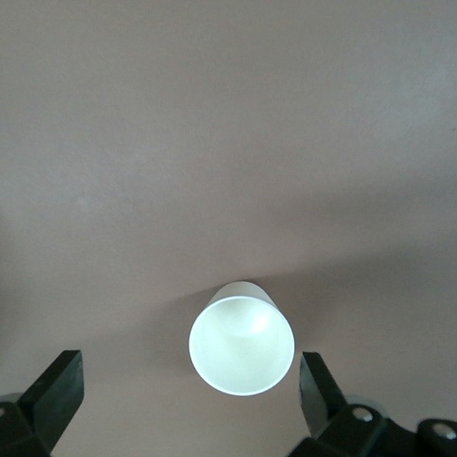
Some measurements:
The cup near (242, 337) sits 19.3 cm from the gripper's fingertips.
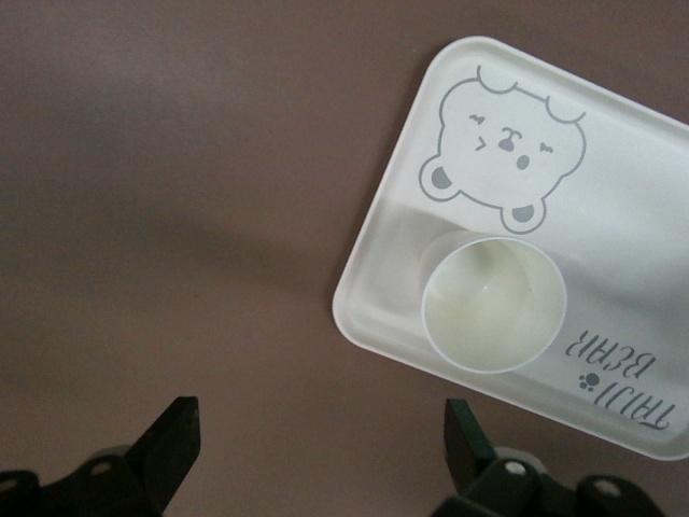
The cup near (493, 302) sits 18.2 cm from the gripper's fingertips.
